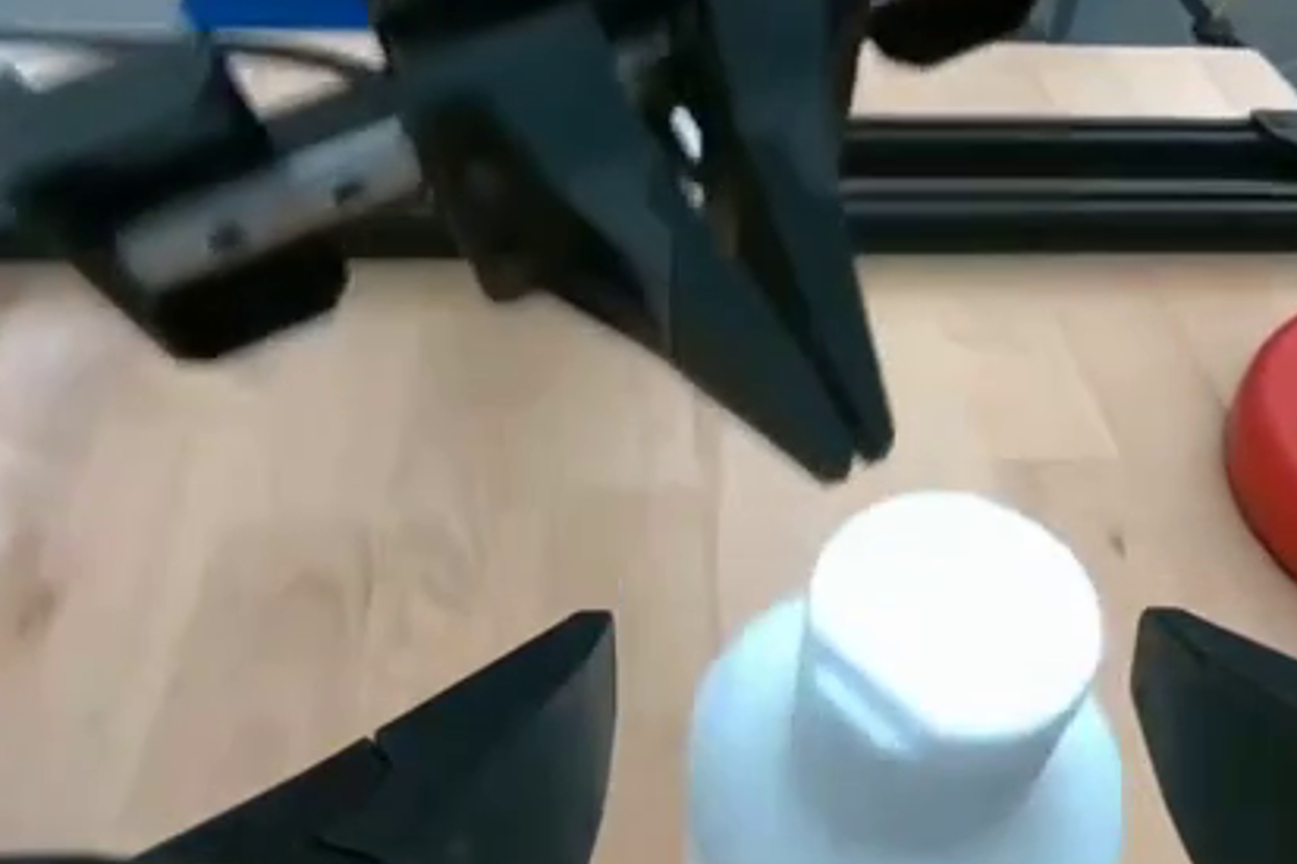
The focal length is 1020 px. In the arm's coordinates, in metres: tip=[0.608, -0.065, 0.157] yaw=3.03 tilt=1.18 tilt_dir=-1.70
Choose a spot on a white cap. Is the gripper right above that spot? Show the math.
White cap: at (949, 636)
Spot straight below the gripper: (872, 647)
Error right in the image ≈ 0.004 m
Error up in the image ≈ -0.012 m
Image right, in the arm's axes = (cos(yaw), sin(yaw)) = (cos(3.03), sin(3.03)) = (-0.994, 0.111)
Image up, in the arm's axes = (-sin(yaw), cos(yaw)) = (-0.111, -0.994)
Move = error right × image right + error up × image up = 0.004 × (-0.994, 0.111) + (-0.012) × (-0.111, -0.994) = (-0.003, 0.012) m
Target = tip + move = (0.608, -0.065) + (-0.003, 0.012) = (0.605, -0.053) m
Length of the move = √((-0.003)² + 0.012²) = 0.012 m
Lined up (within 0.02 m)? 0.012 < 0.02, so yes
